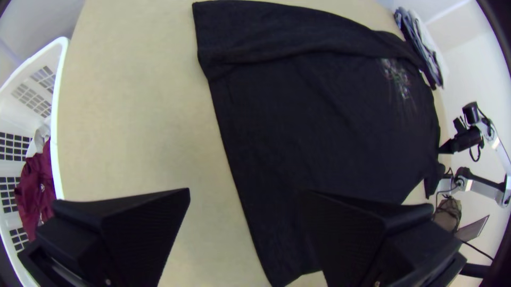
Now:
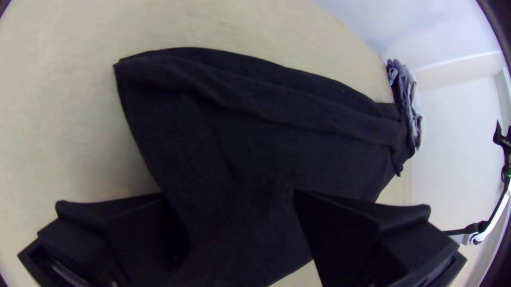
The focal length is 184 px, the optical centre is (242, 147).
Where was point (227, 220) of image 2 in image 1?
[252, 57]
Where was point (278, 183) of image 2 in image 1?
[280, 47]
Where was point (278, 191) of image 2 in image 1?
[281, 51]
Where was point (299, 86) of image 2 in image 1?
[288, 11]
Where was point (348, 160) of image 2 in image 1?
[339, 51]
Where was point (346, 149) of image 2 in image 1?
[335, 44]
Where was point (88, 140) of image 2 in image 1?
[182, 35]
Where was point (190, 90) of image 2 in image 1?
[229, 12]
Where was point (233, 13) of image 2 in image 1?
out of view
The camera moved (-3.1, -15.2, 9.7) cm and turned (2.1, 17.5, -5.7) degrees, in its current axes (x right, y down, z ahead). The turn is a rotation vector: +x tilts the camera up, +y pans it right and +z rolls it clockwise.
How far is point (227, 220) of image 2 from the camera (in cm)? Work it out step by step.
In image 1: (252, 57)
Lens distortion: too large to triangulate
Depth ≈ 11.1 cm
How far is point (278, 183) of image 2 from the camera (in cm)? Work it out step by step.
In image 1: (280, 47)
Lens distortion: too large to triangulate
Depth ≈ 13.5 cm
